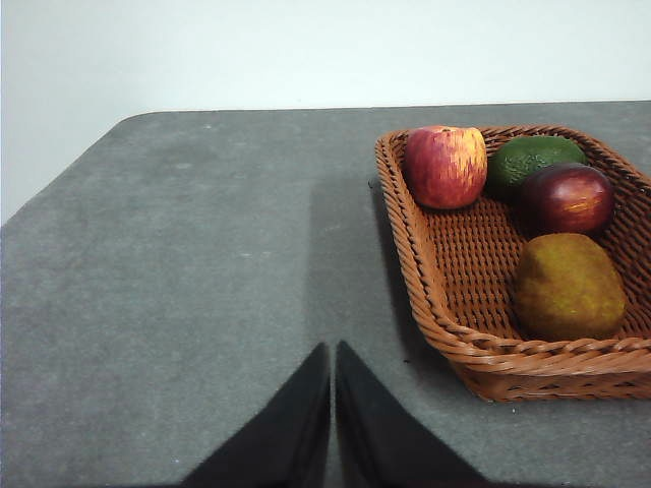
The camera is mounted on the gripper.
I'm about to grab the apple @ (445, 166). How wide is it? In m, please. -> 0.068 m
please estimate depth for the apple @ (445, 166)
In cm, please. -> 37.0 cm
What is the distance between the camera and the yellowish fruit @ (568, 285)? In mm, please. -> 250 mm
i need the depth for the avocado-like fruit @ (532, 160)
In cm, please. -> 38.4 cm
